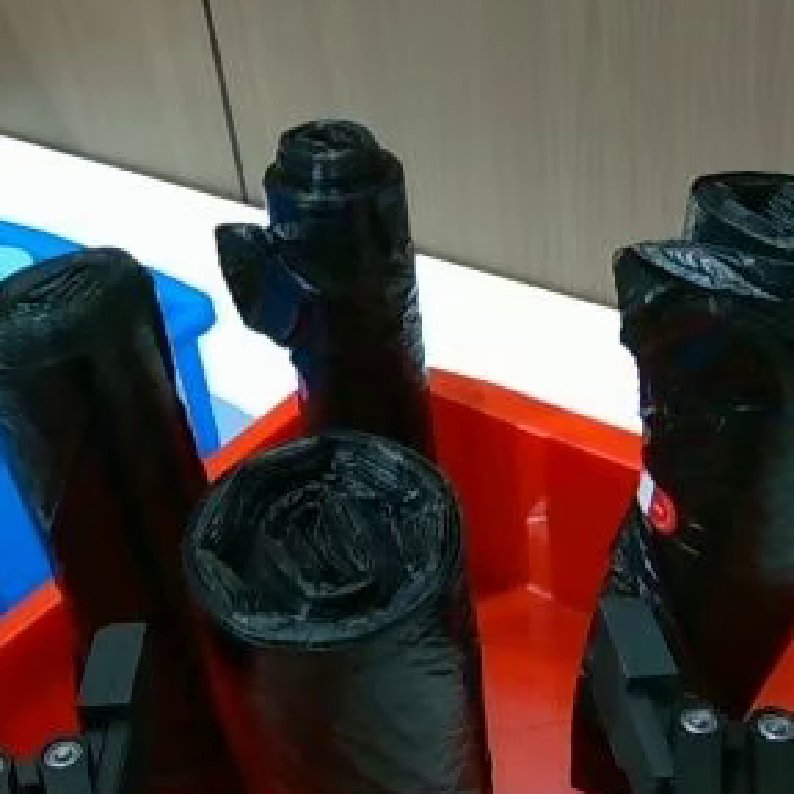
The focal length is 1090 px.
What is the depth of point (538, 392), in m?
0.466
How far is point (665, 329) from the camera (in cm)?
23.1
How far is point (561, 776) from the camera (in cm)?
29.8
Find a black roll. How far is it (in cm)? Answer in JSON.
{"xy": [340, 646], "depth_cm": 14.3}
